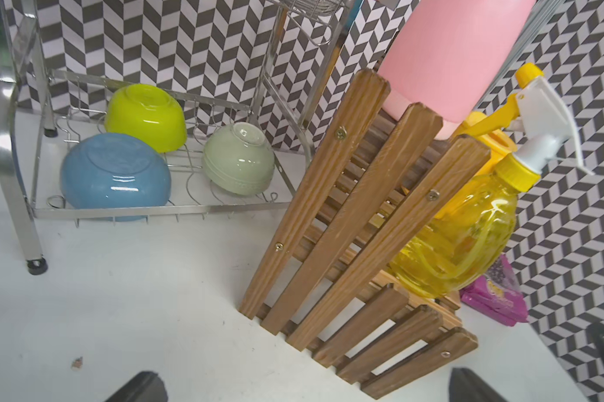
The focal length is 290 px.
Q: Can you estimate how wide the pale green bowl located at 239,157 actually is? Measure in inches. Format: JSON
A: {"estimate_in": 4.1}
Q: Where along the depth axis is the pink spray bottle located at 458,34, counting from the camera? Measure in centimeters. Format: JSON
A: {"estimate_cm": 20.3}
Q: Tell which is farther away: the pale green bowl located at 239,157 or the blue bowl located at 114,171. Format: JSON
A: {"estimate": "pale green bowl"}
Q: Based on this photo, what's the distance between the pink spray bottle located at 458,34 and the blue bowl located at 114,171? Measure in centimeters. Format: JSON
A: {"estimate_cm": 33.8}
